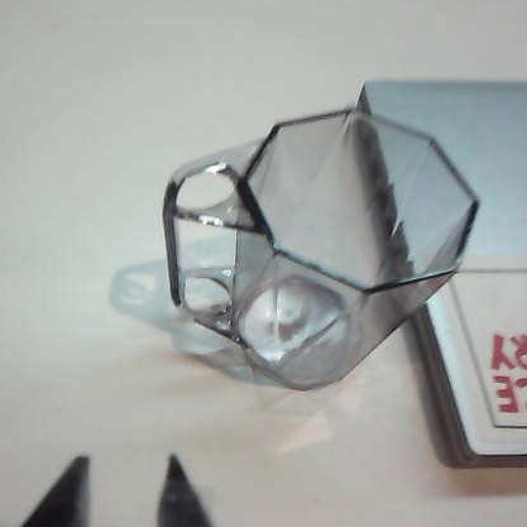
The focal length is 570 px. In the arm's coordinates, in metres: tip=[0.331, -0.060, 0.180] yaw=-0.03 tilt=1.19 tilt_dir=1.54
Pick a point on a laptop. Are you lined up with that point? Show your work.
Laptop: pixel (514, 158)
Spot straight below the gripper: below the image
Gap right in the image ≈ 0.195 m
Gap up in the image ≈ 0.219 m
Image right, in the arm's axes = (cos(yaw), sin(yaw)) = (cos(-0.03), sin(-0.03)) = (1.000, -0.030)
Image up, in the arm's axes = (-sin(yaw), cos(yaw)) = (0.030, 1.000)
Move = gap right · image right + gap up · image up = 0.195 · (1.000, -0.030) + 0.219 · (0.030, 1.000) = (0.202, 0.213) m
New position = tip + move = (0.331, -0.060) + (0.202, 0.213) = (0.533, 0.153) m
Length of the move = √(0.202² + 0.213²) = 0.294 m
Lined up (within 0.02 m)? 0.294 ≥ 0.02, so no
